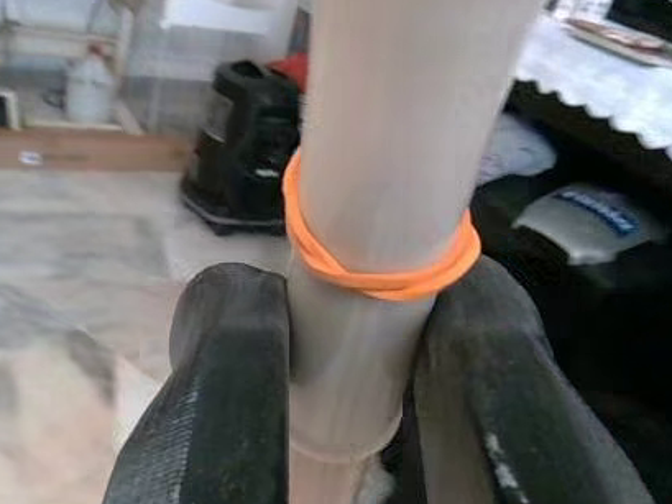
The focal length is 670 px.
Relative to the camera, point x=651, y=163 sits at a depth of 109.2 cm.
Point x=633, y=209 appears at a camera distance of 119.3 cm.
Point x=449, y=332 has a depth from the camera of 8.1 cm.
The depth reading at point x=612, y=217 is 116.9 cm.
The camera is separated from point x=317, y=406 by 9.8 cm.
